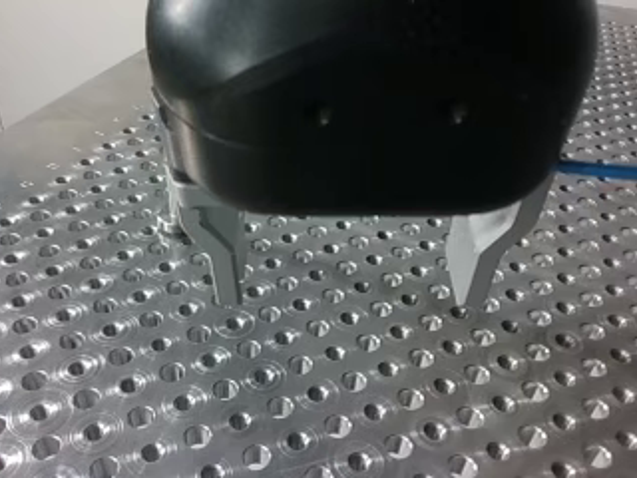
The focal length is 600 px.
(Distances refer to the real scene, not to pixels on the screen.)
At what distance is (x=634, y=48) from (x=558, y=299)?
36.8 centimetres

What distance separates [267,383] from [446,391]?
6.3cm

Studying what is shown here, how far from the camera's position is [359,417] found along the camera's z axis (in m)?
0.20

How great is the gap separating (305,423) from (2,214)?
0.17m

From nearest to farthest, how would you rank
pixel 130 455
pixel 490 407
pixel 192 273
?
pixel 130 455
pixel 490 407
pixel 192 273

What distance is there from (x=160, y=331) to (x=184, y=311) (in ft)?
0.04

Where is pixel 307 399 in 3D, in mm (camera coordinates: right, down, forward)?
(-4, 54, 204)

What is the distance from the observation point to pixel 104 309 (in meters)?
0.23

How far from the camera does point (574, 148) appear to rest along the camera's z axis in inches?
14.56

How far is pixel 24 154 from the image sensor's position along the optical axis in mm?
318

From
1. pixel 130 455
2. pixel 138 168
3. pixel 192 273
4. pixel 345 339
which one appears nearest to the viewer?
pixel 130 455

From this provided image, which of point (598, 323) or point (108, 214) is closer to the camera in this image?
point (598, 323)

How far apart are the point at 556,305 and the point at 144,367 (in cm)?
16.5

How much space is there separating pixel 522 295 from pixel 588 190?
0.351 feet

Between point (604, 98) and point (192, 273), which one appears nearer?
point (192, 273)

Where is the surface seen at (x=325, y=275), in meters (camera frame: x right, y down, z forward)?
(0.003, 0.016, 0.258)

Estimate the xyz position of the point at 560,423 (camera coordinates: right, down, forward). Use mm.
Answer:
(81, 62, 204)

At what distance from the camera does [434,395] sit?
0.21 m

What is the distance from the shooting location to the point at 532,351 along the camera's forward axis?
0.23 metres

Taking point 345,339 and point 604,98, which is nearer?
point 345,339

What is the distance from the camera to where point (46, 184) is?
11.69 inches

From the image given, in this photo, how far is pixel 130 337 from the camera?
219 millimetres

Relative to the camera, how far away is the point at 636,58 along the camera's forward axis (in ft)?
1.65
